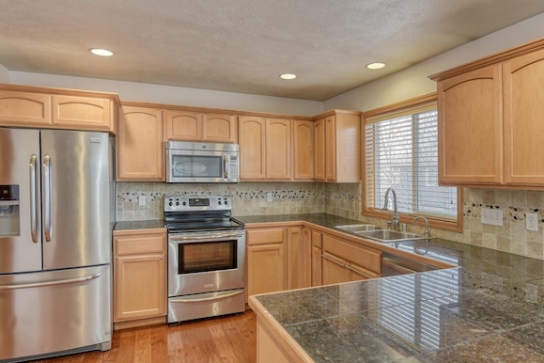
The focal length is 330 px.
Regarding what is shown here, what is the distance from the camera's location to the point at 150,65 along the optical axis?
9.73 ft

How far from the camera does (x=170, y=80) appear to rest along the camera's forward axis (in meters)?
3.45

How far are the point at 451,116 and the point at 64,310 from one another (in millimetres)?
3150

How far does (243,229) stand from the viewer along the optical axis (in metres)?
3.35

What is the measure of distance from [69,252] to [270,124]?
7.57ft

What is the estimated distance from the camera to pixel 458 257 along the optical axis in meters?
2.07

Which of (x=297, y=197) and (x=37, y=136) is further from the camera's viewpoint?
(x=297, y=197)

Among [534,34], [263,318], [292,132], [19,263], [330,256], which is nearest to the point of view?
[263,318]

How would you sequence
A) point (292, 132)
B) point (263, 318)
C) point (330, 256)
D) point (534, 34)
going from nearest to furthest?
point (263, 318) → point (534, 34) → point (330, 256) → point (292, 132)

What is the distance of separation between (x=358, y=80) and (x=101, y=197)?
2670 mm

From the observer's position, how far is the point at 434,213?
2769 millimetres

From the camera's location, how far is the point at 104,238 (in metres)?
2.68

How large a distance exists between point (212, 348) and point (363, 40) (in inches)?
105

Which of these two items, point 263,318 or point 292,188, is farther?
point 292,188

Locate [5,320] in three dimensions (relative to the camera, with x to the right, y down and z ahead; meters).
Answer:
(-1.94, 1.01, 2.44)

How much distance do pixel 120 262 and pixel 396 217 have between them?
2504mm

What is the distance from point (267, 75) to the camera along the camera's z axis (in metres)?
3.27

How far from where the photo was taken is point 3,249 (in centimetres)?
240

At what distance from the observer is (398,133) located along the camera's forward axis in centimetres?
313

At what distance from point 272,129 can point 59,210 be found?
2.23 m

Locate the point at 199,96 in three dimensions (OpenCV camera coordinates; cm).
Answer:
(-83, -98, 379)

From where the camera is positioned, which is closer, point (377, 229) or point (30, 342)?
point (30, 342)

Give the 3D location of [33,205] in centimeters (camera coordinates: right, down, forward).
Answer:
(-174, 17, 244)
